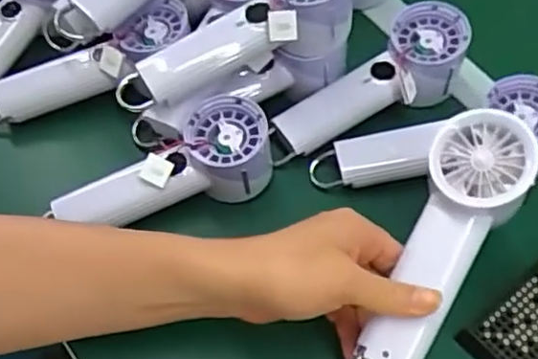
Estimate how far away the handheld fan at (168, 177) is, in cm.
50.4
